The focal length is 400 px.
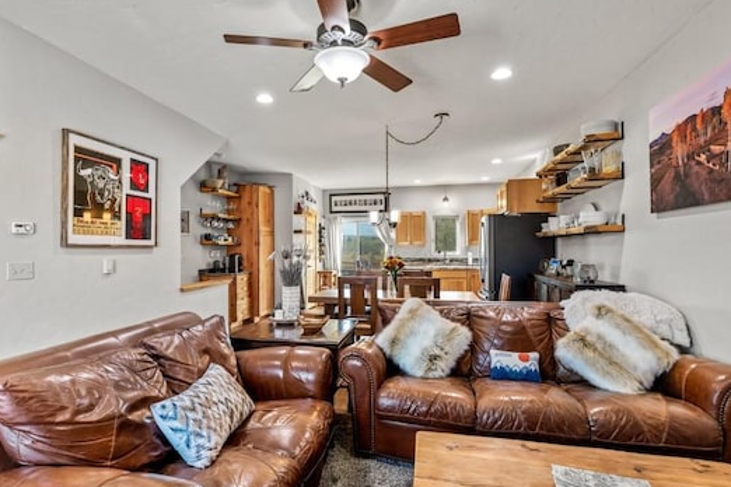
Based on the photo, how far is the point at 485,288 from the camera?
5.19m

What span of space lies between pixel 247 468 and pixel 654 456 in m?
1.58

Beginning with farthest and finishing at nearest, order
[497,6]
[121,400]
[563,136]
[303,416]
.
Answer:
[563,136] → [497,6] → [303,416] → [121,400]

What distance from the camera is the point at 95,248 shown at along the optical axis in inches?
113

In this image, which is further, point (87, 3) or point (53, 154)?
point (53, 154)

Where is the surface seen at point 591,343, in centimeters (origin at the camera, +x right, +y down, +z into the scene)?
(133, 60, 243)

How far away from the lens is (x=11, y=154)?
230cm

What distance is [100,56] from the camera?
106 inches

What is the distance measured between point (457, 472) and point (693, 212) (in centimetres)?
212

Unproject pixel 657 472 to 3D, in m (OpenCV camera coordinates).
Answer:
(1.06, 0.84, 1.51)

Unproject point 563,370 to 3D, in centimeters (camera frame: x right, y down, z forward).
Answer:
(126, 82, 263)

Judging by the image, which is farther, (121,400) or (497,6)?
(497,6)

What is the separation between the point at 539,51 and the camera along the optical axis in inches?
111

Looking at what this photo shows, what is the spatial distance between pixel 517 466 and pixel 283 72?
2856 millimetres

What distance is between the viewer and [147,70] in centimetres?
290

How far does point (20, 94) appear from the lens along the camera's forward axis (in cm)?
236

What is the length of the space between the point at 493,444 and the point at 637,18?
254cm

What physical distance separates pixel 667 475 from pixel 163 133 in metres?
4.12

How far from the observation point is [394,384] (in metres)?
2.37

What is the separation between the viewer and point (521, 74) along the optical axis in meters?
3.21

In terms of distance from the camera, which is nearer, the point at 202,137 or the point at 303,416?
the point at 303,416

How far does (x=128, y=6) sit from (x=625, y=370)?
3437 mm

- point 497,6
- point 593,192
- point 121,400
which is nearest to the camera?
point 121,400
